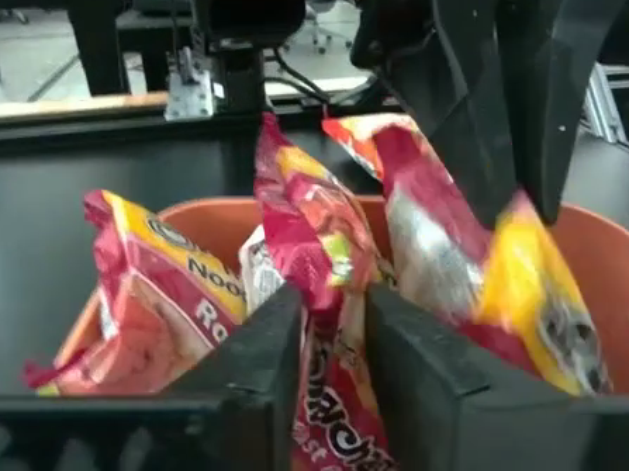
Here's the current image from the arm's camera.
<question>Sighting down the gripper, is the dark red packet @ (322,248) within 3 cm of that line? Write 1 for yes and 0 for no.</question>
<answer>1</answer>
